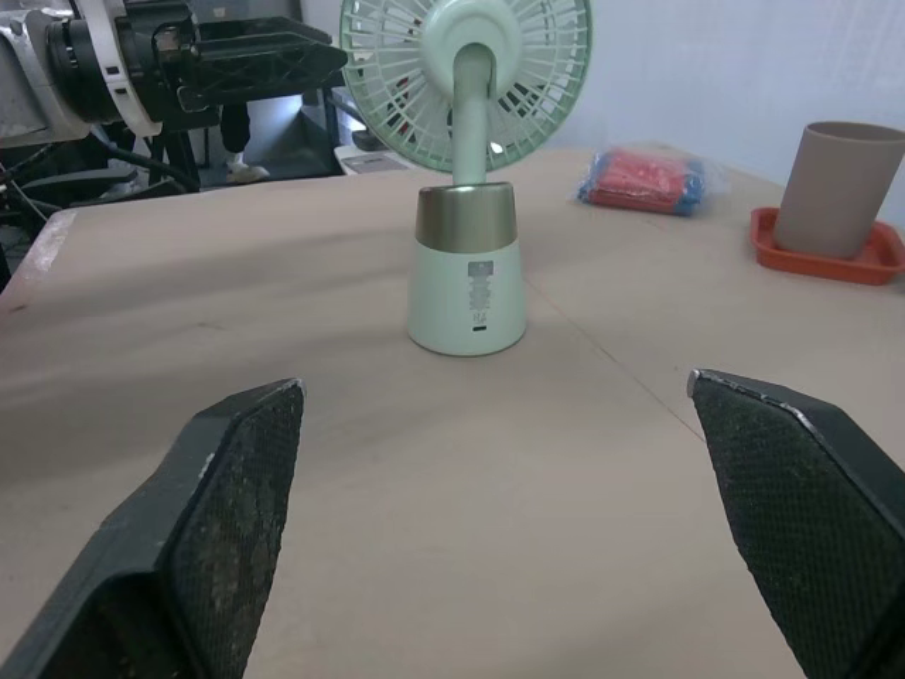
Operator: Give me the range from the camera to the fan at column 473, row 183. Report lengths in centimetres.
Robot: 30.6 centimetres
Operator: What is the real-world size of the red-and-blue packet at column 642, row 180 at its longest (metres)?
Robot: 0.115 metres
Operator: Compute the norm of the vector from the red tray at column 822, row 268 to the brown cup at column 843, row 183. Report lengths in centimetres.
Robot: 6.4 centimetres
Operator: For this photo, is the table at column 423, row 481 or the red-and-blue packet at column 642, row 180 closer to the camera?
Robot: the table
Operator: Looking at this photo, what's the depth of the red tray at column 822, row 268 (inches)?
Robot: 16.8 inches
